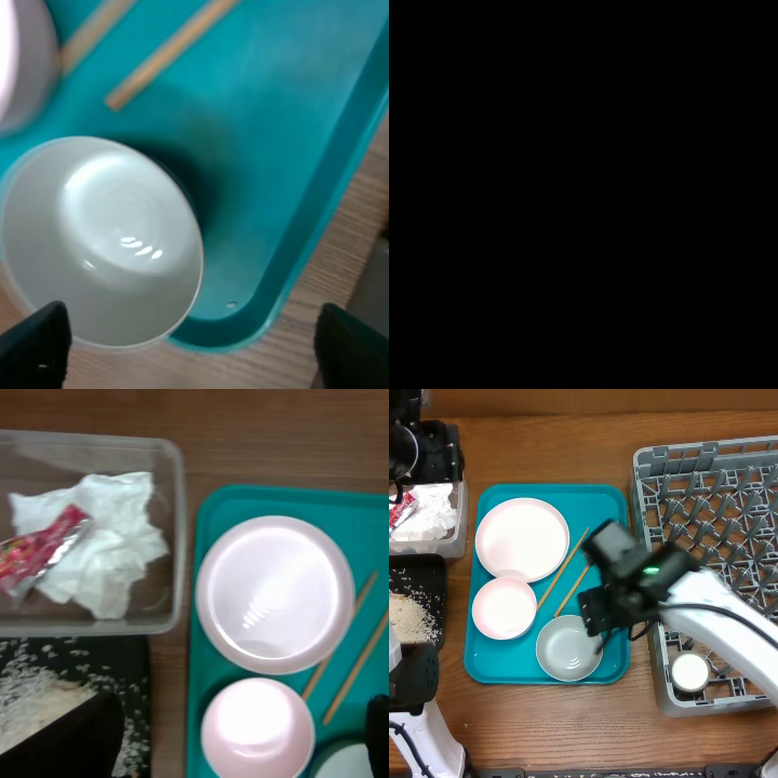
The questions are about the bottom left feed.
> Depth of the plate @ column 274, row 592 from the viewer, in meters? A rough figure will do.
Estimated at 0.43 meters.
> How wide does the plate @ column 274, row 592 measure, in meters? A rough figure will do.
It measures about 0.19 meters.
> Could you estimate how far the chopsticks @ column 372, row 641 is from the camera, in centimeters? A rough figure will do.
About 44 centimeters.
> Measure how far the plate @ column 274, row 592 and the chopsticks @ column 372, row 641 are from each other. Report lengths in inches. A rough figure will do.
The distance is about 5 inches.
